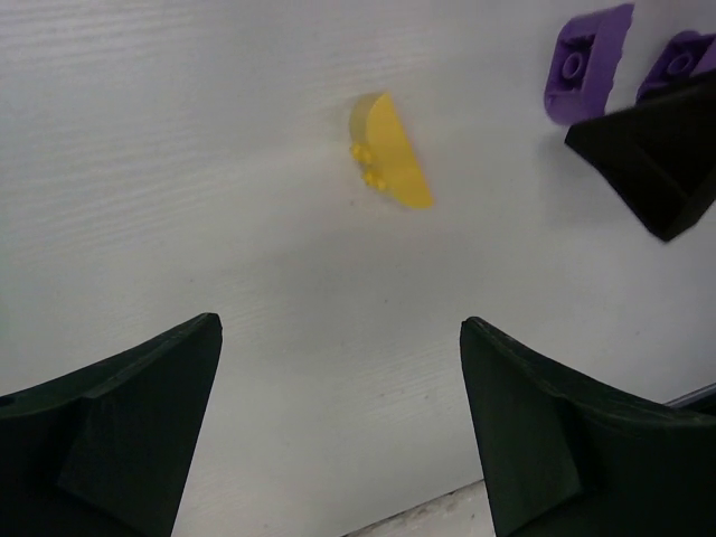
An arrow in the image starts at the purple lego located at (587, 50) and ends at the yellow lego located at (382, 150). Ignoring vertical movement, which way does it point, left or right?
1. right
2. left

2

To crop this photo so the purple lego located at (587, 50) stays in but the yellow lego located at (382, 150) is cut off, which side should I trim from, right or left?
1. left
2. right

1

